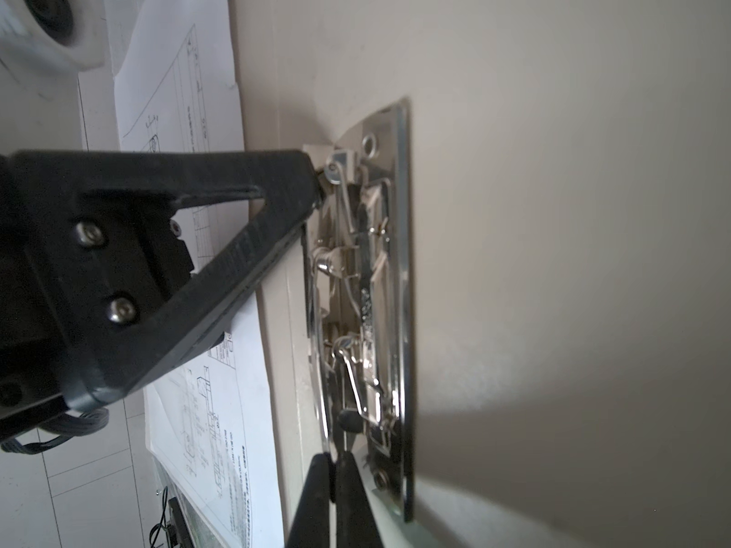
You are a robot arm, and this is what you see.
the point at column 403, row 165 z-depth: 6.8 cm
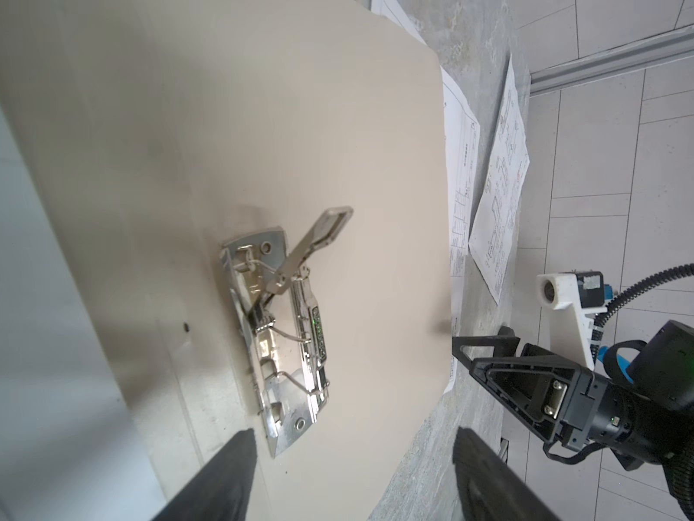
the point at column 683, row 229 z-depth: 48.6 cm
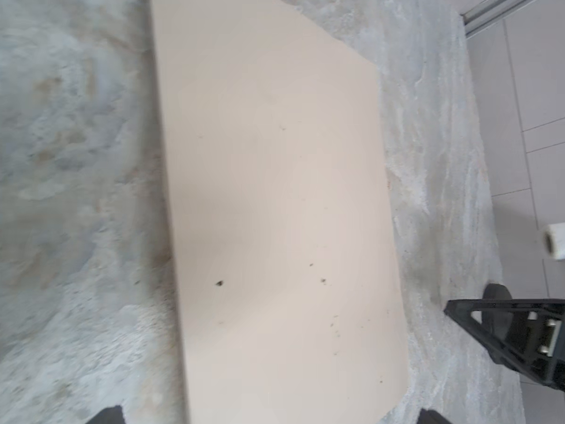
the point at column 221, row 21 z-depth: 22.8 cm
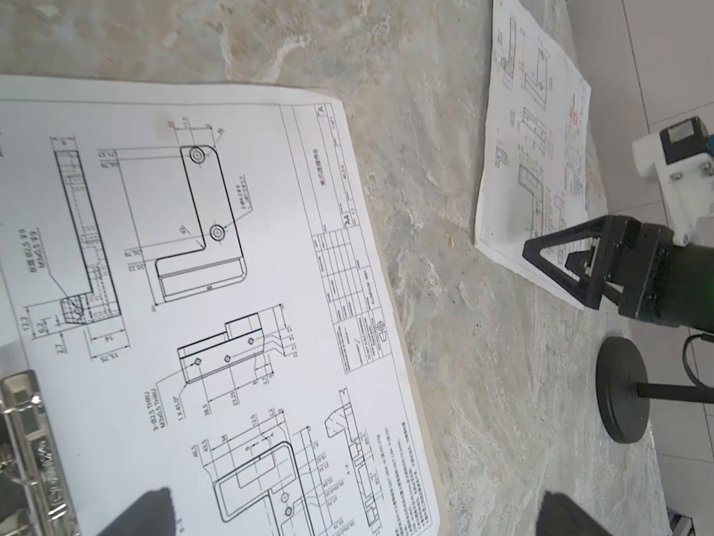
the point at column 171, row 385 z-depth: 21.0 cm
